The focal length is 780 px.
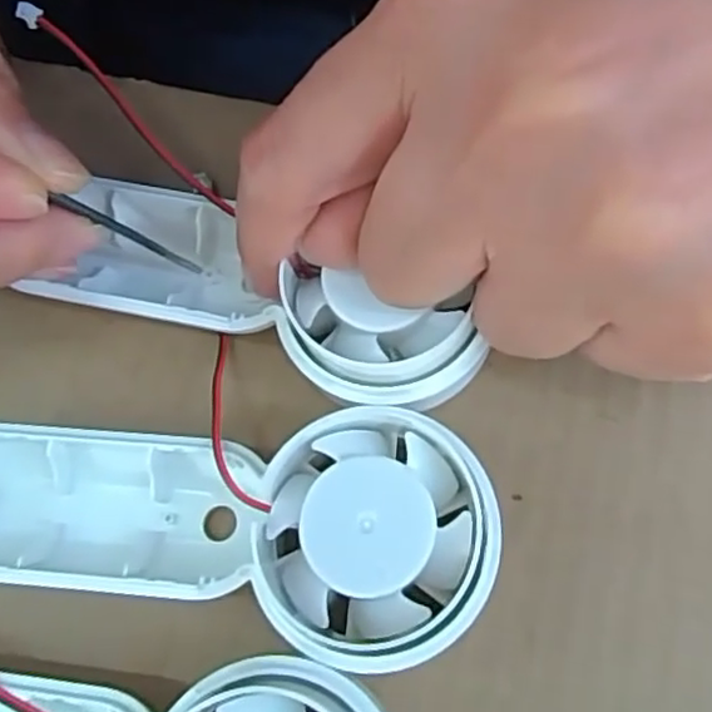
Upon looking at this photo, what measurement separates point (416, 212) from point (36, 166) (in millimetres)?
71

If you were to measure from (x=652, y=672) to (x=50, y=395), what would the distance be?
14.0cm

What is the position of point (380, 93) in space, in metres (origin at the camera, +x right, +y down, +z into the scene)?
(0.004, -0.042, 0.121)

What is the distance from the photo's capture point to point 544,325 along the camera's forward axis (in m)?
0.131

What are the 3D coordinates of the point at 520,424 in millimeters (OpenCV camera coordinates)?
(37, 14, 172)

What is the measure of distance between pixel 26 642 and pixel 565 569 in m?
0.111

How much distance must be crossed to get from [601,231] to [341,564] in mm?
74

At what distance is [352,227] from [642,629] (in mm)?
96

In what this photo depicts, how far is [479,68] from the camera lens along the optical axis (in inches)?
4.18

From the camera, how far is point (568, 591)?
16.0 cm

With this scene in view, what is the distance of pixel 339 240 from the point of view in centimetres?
14.7

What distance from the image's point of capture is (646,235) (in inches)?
3.96

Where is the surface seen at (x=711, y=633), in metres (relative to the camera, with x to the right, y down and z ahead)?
(0.070, 0.053, 0.155)

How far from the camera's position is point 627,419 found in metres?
0.169

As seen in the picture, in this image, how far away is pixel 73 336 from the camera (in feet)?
0.617

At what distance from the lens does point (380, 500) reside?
144mm

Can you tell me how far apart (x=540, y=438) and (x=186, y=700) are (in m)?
0.085

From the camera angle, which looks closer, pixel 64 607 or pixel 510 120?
pixel 510 120

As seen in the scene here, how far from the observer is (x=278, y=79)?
0.195 meters

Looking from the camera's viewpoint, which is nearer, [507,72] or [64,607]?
[507,72]
